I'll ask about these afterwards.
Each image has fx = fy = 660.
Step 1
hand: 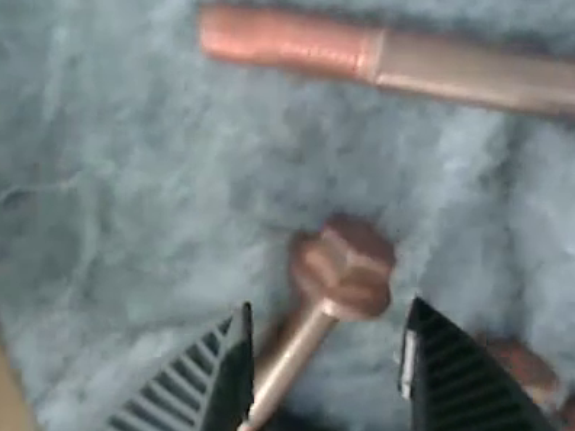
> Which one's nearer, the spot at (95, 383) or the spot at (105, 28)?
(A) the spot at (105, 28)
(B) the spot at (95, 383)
(A) the spot at (105, 28)
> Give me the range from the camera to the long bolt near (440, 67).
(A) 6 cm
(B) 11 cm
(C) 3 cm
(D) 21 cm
(B) 11 cm
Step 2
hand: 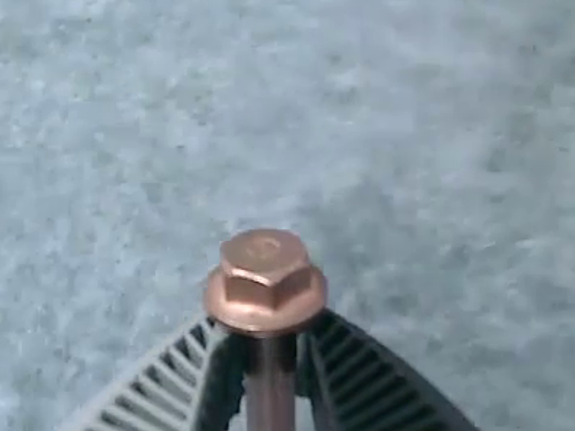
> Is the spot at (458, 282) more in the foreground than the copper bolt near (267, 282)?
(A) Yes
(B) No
(B) No
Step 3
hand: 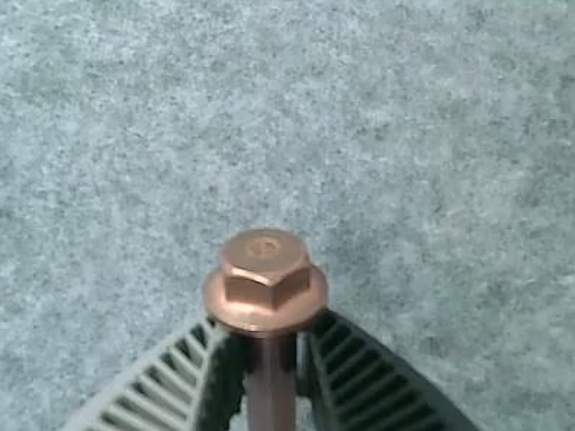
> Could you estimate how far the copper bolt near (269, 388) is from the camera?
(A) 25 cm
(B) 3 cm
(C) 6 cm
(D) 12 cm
(D) 12 cm
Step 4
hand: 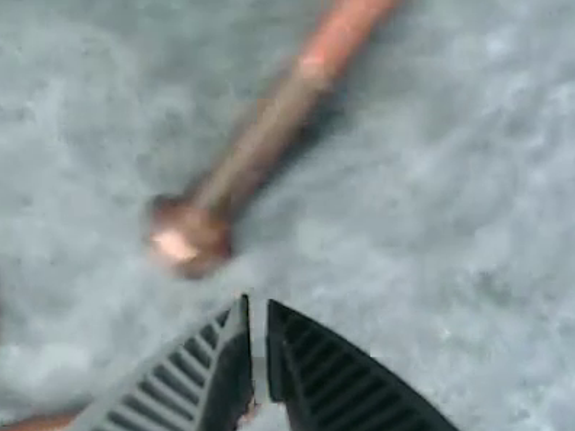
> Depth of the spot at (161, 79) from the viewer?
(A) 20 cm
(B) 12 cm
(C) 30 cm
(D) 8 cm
(B) 12 cm
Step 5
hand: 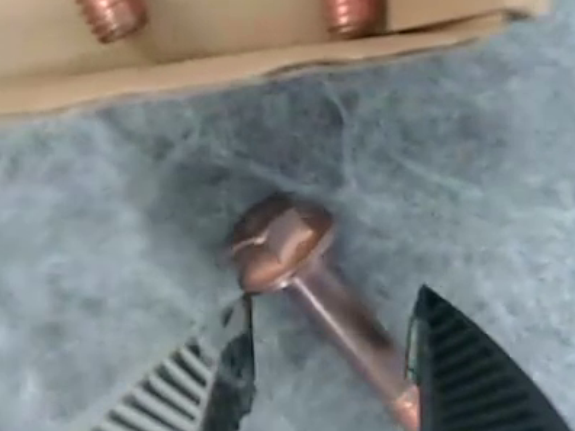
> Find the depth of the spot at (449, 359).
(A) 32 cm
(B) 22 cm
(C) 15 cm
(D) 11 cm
(D) 11 cm
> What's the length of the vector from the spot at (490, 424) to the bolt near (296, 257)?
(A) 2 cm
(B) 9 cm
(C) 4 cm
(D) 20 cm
(C) 4 cm
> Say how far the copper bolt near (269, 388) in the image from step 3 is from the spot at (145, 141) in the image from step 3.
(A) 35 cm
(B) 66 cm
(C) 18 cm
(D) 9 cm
(D) 9 cm
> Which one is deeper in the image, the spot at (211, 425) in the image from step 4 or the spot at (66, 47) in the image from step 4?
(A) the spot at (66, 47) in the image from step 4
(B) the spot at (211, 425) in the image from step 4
(A) the spot at (66, 47) in the image from step 4
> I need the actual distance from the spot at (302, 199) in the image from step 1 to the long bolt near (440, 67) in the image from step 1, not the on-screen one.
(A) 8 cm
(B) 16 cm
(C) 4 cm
(C) 4 cm
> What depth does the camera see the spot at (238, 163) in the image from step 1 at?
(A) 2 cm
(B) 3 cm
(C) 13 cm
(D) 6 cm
(C) 13 cm
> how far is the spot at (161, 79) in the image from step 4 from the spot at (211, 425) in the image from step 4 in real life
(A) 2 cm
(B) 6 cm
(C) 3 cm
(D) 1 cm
(B) 6 cm
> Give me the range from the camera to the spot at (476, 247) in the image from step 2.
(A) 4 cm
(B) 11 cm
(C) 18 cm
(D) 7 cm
(C) 18 cm
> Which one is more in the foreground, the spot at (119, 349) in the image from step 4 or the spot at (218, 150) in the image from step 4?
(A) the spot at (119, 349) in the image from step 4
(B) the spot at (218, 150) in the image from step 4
(B) the spot at (218, 150) in the image from step 4
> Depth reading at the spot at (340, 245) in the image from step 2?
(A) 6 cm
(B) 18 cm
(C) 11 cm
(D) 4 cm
(B) 18 cm
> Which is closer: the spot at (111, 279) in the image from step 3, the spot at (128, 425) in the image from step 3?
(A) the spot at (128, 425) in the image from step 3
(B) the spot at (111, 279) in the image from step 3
(A) the spot at (128, 425) in the image from step 3
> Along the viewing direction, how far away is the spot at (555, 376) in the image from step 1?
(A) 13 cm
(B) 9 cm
(A) 13 cm
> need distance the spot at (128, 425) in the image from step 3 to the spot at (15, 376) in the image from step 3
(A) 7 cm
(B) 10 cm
(B) 10 cm
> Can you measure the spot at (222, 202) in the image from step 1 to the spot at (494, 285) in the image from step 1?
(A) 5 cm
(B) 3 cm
(A) 5 cm
